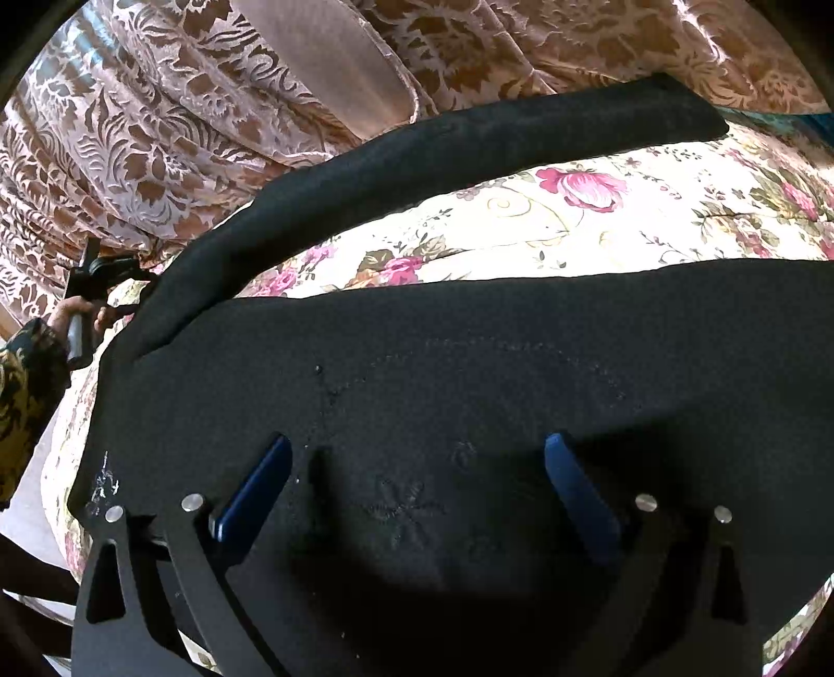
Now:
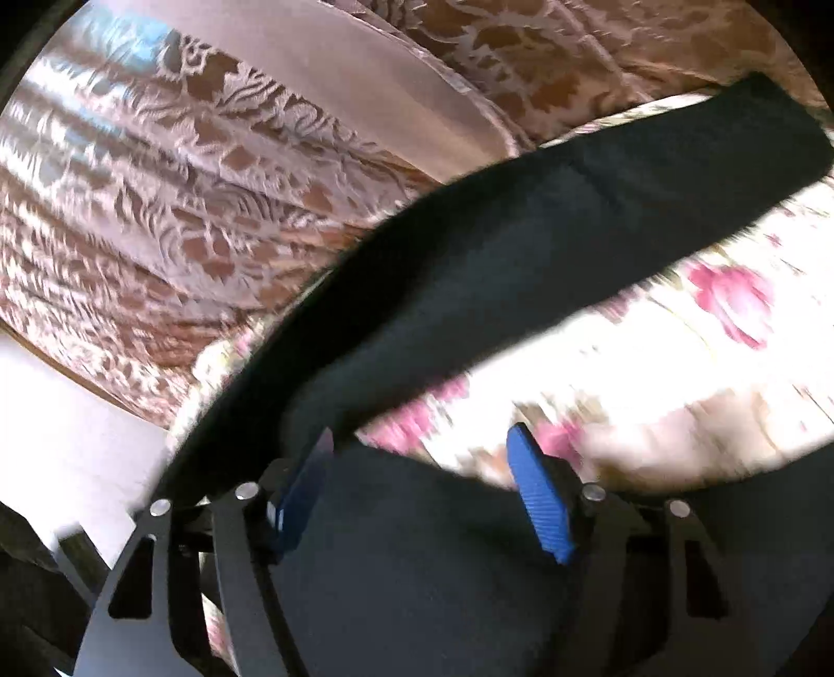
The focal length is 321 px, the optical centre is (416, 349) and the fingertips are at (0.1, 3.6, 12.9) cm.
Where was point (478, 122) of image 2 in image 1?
[396, 85]
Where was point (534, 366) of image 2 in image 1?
[390, 229]
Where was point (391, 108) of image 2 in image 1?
[333, 66]
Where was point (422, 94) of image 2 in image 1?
[357, 56]
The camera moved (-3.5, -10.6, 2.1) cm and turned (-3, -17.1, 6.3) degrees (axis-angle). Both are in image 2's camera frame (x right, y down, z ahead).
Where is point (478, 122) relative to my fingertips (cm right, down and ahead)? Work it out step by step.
Match in image 1: (396, 85)
Lens distortion: too large to triangulate
Depth by eye ≈ 22.0 cm
Right of the camera ≈ 5.3 cm
Down from the camera ≈ -19.4 cm
Offset = (right, down, depth) − fingertips = (5.3, -19.4, 22.0) − (0.1, 3.6, 12.9) = (5.2, -23.0, 9.1) cm
Would closing now pinch that exact spot? no
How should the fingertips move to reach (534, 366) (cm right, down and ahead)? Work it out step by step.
Match in image 1: (390, 229)
Lens distortion: small
Corrected for the turn = (390, 229) rotated by (3, 17.1, -6.3) degrees = (473, 206)
Disparity in y = 206 − 366 = -160 px
Pixels from centre = 206 − 349 = -143 px
Depth = (focal length × move down − pixels from centre × move ahead) ÷ disparity = (321 × (-10.6) − (-143) × 2.1) ÷ (-160) = (-3402.6 − (-300.3)) ÷ (-160) = -3102.3 ÷ (-160) = 19.4 cm
Right of the camera ≈ 7.5 cm
Down from the camera ≈ 1.1 cm
Offset = (right, down, depth) − fingertips = (7.5, 1.1, 19.4) − (0.1, 3.6, 12.9) = (7.4, -2.5, 6.5) cm
Would closing now pinch that exact spot? no
